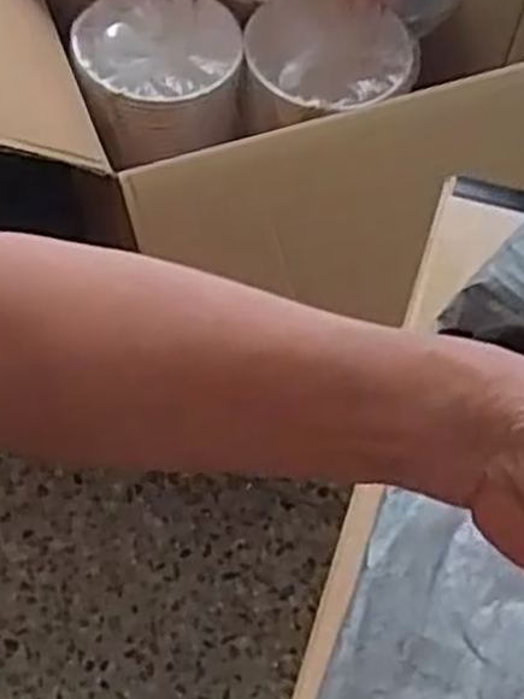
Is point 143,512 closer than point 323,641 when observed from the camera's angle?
No

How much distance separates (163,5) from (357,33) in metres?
0.202

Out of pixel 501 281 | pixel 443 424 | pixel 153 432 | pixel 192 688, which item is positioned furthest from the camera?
pixel 192 688

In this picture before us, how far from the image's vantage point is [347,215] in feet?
2.805

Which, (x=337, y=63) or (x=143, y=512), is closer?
(x=337, y=63)

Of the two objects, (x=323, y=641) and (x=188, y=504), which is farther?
(x=188, y=504)

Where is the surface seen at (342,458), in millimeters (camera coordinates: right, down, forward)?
(29, 38, 328)

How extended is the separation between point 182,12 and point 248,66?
0.104 m

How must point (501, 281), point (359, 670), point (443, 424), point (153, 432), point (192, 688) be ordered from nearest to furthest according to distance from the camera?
point (443, 424) → point (153, 432) → point (359, 670) → point (501, 281) → point (192, 688)

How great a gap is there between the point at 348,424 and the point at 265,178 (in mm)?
550

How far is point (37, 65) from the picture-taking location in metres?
0.892

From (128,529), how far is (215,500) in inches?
4.32

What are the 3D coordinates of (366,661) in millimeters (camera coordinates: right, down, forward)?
(49, 145, 438)

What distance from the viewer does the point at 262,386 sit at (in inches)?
12.26

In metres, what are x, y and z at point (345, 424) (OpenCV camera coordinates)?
(0.028, 0.025, 0.314)

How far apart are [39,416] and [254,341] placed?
3.40 inches

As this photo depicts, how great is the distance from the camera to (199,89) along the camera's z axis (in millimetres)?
848

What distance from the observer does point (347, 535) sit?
47.2cm

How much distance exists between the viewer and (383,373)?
304 millimetres

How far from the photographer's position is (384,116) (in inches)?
33.06

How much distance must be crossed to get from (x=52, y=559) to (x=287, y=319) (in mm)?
833

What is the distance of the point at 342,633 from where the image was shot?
441 millimetres

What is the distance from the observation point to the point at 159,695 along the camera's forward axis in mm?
1027
